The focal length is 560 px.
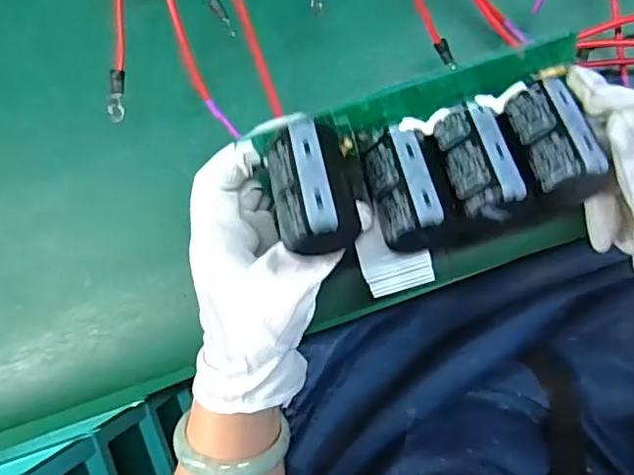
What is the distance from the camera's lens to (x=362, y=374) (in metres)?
0.488

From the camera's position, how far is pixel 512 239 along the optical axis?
0.322 m

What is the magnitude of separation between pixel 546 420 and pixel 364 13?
13.24 inches

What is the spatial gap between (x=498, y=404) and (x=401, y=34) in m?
0.297

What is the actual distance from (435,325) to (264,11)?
28.2 centimetres

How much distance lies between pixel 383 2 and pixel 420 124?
0.111 metres

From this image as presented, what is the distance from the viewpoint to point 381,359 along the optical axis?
486 millimetres

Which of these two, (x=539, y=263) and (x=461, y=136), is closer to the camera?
(x=461, y=136)

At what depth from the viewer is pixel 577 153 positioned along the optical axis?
0.764 feet

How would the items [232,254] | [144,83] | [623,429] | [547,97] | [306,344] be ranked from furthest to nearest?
[306,344], [623,429], [144,83], [232,254], [547,97]

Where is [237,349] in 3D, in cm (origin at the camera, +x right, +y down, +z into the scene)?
(-4.1, 5.9, 29.8)

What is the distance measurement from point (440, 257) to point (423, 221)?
100mm

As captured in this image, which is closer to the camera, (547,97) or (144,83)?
(547,97)

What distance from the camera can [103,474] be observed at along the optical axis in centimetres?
64.2

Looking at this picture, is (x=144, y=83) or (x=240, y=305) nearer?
(x=240, y=305)

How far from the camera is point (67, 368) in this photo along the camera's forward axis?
380 millimetres

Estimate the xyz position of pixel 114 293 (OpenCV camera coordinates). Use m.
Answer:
(-0.132, 0.037, 0.378)

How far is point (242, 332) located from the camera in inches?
11.57

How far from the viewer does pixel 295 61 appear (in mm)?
351

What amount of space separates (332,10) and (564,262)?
0.249 metres

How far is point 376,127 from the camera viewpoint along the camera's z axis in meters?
0.269

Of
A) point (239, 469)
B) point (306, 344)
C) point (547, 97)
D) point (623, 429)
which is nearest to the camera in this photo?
point (547, 97)

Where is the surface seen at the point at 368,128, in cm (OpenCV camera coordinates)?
(2.6, -5.3, 27.0)
